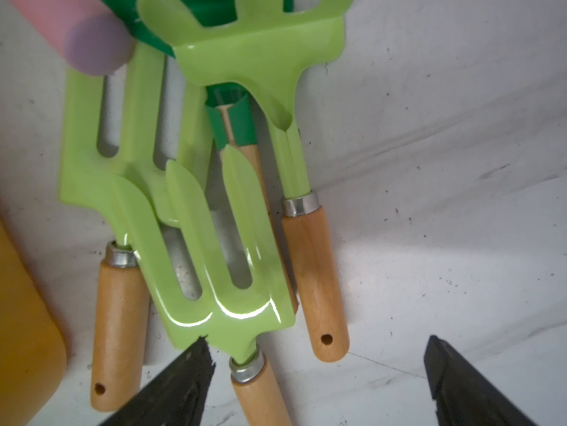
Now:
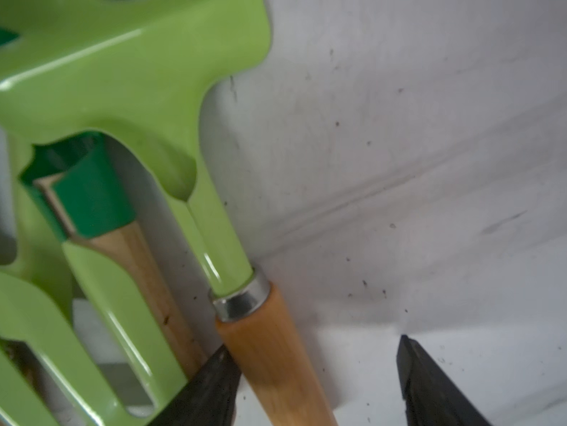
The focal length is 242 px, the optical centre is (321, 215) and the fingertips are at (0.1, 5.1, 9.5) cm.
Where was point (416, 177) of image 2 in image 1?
[436, 133]
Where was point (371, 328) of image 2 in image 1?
[399, 249]
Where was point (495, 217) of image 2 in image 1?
[489, 166]
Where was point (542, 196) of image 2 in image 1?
[522, 153]
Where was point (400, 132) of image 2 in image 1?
[427, 102]
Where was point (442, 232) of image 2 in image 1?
[452, 175]
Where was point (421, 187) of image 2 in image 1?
[439, 141]
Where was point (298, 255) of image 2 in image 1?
[353, 184]
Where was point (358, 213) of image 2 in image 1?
[396, 156]
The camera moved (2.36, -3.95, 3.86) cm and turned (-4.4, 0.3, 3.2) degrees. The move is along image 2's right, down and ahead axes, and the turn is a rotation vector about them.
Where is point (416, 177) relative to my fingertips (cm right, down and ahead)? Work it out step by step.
Match in image 1: (436, 133)
Lens distortion: small, but non-square pixels can throw off triangulation
Depth by eye ≈ 8.1 cm
Right of the camera = (x - centre x) · depth / focal length = (416 - 321) · 8.1 / 242 = 3.2 cm
Down from the camera = (y - centre y) · depth / focal length = (177 - 215) · 8.1 / 242 = -1.3 cm
Offset = (right, down, depth) - fingertips = (3.2, -1.3, 8.1) - (0.1, 5.1, 9.5) = (3.1, -6.4, -1.4) cm
Between the fingers? no
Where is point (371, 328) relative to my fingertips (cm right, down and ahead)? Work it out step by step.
Match in image 1: (399, 249)
Lens distortion: small
With the camera's turn undone = (399, 249) rotated by (4.4, -0.3, -3.2) degrees = (398, 226)
Parallax in y = 226 - 328 = -102 px
Pixels from centre = 226 - 215 = 11 px
Depth = (focal length · move down - pixels from centre · move ahead) / parallax = (242 · (-3.95) - 11 · 3.86) / (-102) = (-955.9 - 42.46) / (-102) = -998.36 / (-102) = 9.8 cm
Right of the camera ≈ 2.1 cm
Down from the camera ≈ 4.3 cm
Offset = (right, down, depth) - fingertips = (2.1, 4.3, 9.8) - (0.1, 5.1, 9.5) = (2.0, -0.8, 0.3) cm
Between the fingers? maybe
